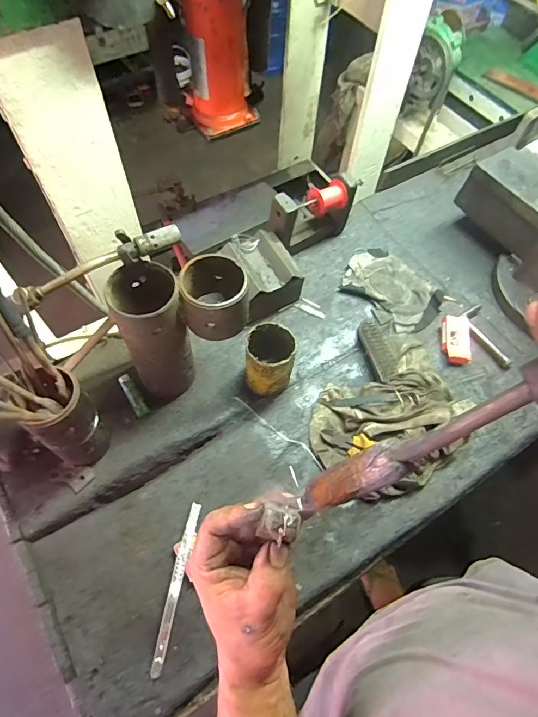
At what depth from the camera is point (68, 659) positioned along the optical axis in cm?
54.8

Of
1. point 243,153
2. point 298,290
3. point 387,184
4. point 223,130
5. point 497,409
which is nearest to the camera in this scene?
point 497,409

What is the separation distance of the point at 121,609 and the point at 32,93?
27.40 inches

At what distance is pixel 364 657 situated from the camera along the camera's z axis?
0.398 metres

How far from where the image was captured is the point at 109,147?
0.680 meters

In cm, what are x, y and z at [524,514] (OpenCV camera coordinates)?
(98.9, 60.5, 166.7)

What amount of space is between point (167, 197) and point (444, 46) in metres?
0.864

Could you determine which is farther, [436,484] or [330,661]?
[436,484]

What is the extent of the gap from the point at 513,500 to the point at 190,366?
1561 mm

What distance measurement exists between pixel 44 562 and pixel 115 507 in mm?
111

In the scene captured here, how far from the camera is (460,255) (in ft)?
3.035

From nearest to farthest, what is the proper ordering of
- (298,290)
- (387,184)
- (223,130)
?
(298,290), (223,130), (387,184)

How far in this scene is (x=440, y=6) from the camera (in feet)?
5.626

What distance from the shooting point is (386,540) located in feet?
2.064

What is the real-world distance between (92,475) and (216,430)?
0.197m

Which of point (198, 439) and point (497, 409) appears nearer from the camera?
point (497, 409)

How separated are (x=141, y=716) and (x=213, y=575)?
1.080ft

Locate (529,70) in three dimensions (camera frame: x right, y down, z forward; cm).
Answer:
(81.6, -90.5, 135.1)

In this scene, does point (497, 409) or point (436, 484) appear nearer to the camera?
point (497, 409)

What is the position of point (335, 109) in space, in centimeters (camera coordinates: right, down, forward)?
(22.1, -83.6, 144.0)

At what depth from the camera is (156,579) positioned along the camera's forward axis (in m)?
0.609

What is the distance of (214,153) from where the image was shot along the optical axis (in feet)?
7.172

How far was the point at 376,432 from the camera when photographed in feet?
2.200
